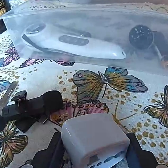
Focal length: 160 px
**Question:** Answer this for the image: the white plug adapter seen at (94, 145) closer to the camera than point (142, 15)? Answer in JSON.
**Answer:** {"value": true}

**Question:** Answer this for the image: point (23, 57) closer to the camera than point (1, 149)? Answer in JSON.
**Answer:** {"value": false}

**Question:** Answer this for the image: point (37, 84) closer to the camera than point (141, 99)? Answer in JSON.
**Answer:** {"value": false}

**Question:** Answer this for the image: point (111, 115) closer to the camera than point (40, 34)? Answer in JSON.
**Answer:** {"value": true}

**Question:** In the actual world, point (37, 84) is how far from the white plug adapter seen at (94, 145)? I need it in cm. Answer in JSON.
**Answer:** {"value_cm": 12.2}

